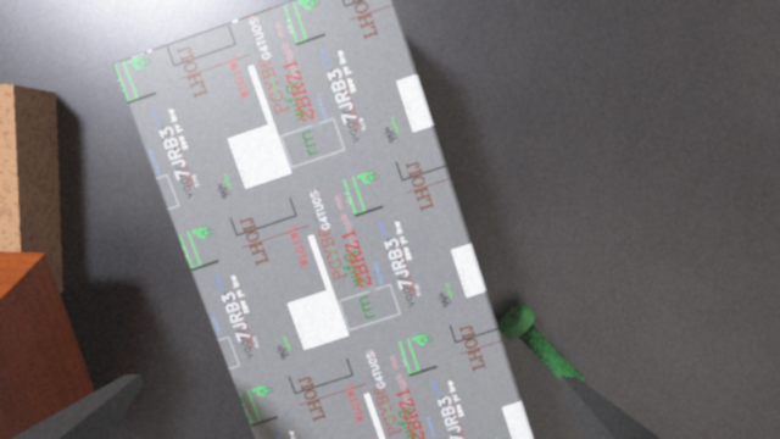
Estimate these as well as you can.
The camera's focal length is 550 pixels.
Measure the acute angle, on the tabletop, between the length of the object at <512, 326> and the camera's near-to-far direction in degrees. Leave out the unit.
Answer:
46
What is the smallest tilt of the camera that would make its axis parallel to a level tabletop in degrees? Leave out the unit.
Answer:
83
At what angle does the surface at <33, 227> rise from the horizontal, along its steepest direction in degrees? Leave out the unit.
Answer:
90
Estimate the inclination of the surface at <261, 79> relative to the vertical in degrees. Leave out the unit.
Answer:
90
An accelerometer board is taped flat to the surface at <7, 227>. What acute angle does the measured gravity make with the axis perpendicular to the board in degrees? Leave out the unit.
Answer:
0
